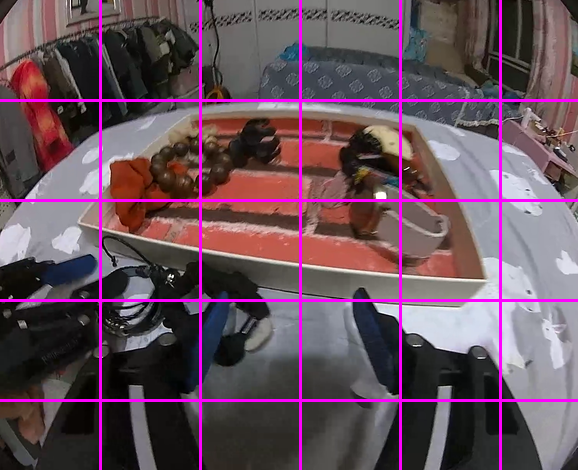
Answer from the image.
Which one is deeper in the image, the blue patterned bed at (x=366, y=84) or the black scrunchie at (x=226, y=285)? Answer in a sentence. From the camera's viewpoint, the farther of the black scrunchie at (x=226, y=285) and the blue patterned bed at (x=366, y=84) is the blue patterned bed.
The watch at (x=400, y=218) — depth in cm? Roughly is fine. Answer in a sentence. From the look of it, the watch at (x=400, y=218) is 14 cm from the camera.
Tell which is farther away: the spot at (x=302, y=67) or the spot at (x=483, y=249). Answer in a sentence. Looking at the spot at (x=302, y=67) and the spot at (x=483, y=249), the one further back is the spot at (x=302, y=67).
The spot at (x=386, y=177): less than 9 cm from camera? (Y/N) N
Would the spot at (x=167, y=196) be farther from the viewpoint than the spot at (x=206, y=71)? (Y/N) N
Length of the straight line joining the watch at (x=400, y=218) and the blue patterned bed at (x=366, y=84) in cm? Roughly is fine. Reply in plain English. Straight-line distance, the watch at (x=400, y=218) to the blue patterned bed at (x=366, y=84): 132 cm.
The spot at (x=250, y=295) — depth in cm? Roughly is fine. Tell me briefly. The spot at (x=250, y=295) sits 13 cm from the camera.
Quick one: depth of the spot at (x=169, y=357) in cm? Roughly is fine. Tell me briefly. The camera depth at the spot at (x=169, y=357) is 6 cm.
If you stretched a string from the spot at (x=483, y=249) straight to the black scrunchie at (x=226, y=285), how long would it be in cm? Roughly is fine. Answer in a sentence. The actual distance between the spot at (x=483, y=249) and the black scrunchie at (x=226, y=285) is close to 21 cm.
